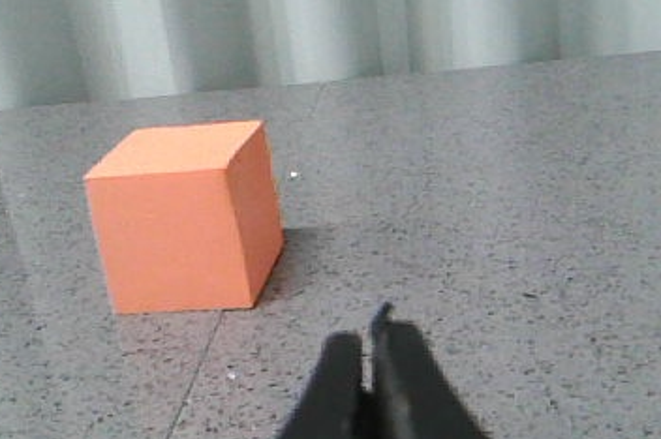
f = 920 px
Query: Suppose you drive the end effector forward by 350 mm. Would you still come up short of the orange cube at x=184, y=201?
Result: No.
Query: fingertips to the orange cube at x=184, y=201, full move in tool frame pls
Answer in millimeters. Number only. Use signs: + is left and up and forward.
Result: [73, -80, 238]
